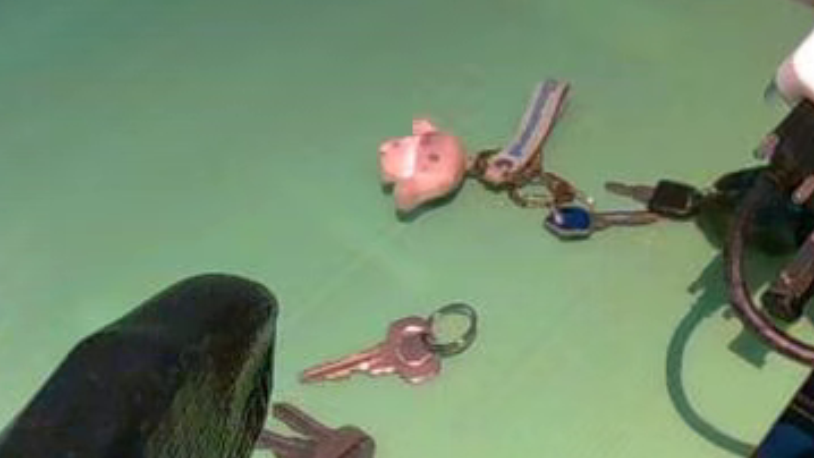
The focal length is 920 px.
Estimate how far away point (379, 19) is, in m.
0.493
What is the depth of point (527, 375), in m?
0.346
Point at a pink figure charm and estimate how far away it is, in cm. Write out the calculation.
Position in the image: (427, 164)
Edge pixels: (383, 179), (462, 143)
Size in pixels = sqrt((462 - 383)^2 + (179 - 143)^2) = 87 px
Physical size: about 3.7 cm
Depth = focal length * physical size / size in pixels = 920 * 3.7 / 87 = 39.1 cm
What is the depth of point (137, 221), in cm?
39.7
